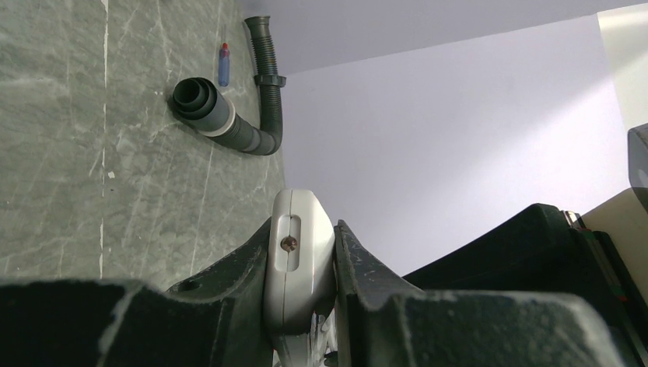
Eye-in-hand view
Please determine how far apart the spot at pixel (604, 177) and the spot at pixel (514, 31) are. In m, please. roughly 0.445 m
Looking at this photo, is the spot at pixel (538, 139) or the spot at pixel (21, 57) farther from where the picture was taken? the spot at pixel (538, 139)
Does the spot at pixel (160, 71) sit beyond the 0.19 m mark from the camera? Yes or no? yes
